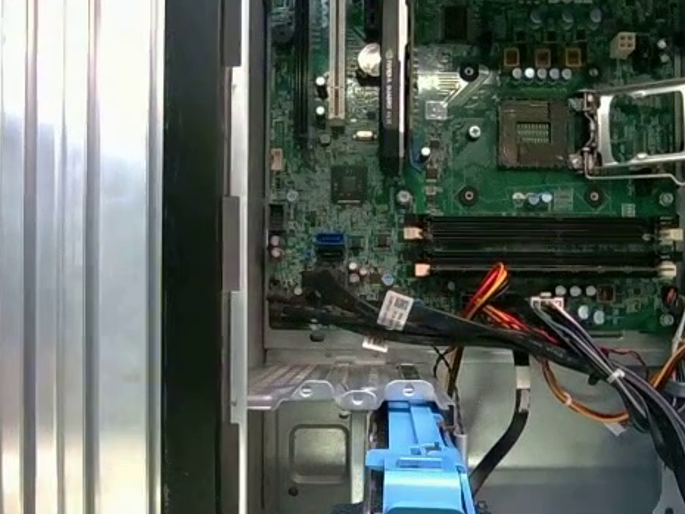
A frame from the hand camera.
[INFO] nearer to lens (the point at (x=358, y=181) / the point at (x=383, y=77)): The point at (x=383, y=77).
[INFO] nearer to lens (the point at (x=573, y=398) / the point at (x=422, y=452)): The point at (x=422, y=452).
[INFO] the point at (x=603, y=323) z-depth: 33 cm.
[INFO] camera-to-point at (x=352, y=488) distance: 34 cm.
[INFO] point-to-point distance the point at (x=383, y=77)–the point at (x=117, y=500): 30 cm.
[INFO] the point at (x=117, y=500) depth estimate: 36 cm.
